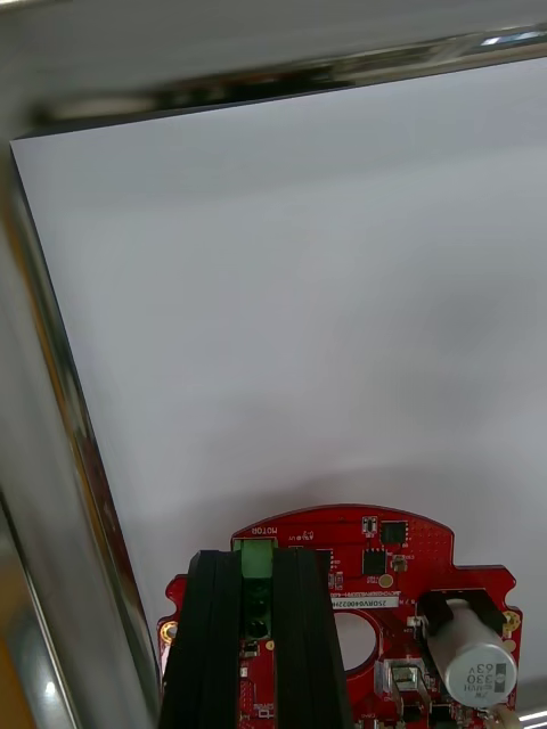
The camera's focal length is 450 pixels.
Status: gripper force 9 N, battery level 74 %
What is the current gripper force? 9 N
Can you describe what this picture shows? A red circuit board with a silver cylindrical component and a green connector sits on a white surface bordered by shiny metal edges, with two dark gripper fingers over the board.
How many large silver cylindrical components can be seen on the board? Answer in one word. One
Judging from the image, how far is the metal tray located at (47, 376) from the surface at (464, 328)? Best guess: 11.8 cm.
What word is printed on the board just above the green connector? MOTOR
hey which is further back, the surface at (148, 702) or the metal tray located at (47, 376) I think the surface at (148, 702).
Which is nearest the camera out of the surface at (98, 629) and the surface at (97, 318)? The nearer one is the surface at (97, 318).
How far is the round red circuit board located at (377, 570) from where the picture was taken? 12.3 cm, roughly.
